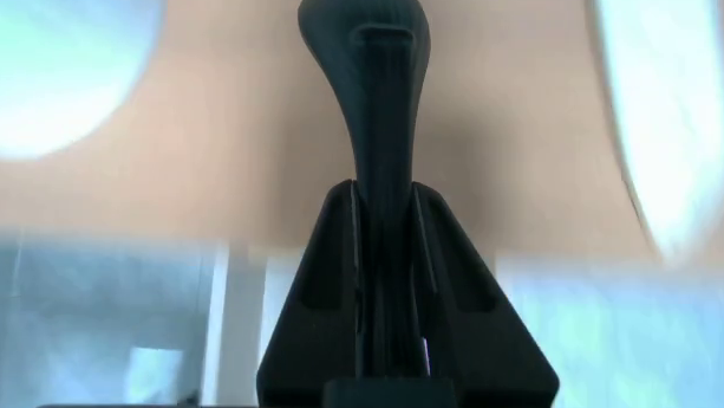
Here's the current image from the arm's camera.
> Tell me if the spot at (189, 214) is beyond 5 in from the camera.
Yes
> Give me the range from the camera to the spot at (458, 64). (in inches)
The camera is 8.2 in from the spot at (458, 64).
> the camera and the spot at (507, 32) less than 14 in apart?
Yes
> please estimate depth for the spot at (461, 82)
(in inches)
Its depth is about 8.1 in.
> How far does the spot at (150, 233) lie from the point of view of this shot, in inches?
Around 8.5 in.
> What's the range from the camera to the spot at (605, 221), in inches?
Close to 7.6 in.
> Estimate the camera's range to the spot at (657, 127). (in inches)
Estimated at 7.4 in.
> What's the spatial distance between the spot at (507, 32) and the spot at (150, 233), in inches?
approx 8.8 in
